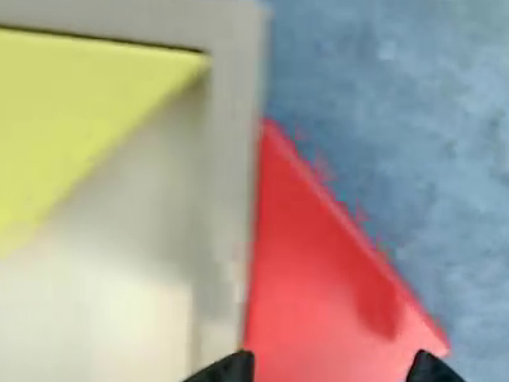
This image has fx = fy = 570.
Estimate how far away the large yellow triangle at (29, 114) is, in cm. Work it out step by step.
Actual size ≈ 4.3 cm
Endpoints: (15, 237), (39, 33)
Size in pixels = √((39 - 15)² + (237 - 33)²) = 205 px
Depth = focal length · actual size / size in pixels = 570 · 4.3 / 205 = 12.0 cm
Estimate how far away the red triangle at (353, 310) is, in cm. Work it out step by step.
Actual size ≈ 4.3 cm
Endpoints: (250, 302), (428, 316)
Size in pixels = √((428 - 250)² + (316 - 302)²) = 179 px
Depth = focal length · actual size / size in pixels = 570 · 4.3 / 179 = 13.7 cm
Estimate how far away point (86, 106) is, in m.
0.112
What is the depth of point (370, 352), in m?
0.139
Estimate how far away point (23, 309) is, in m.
0.142
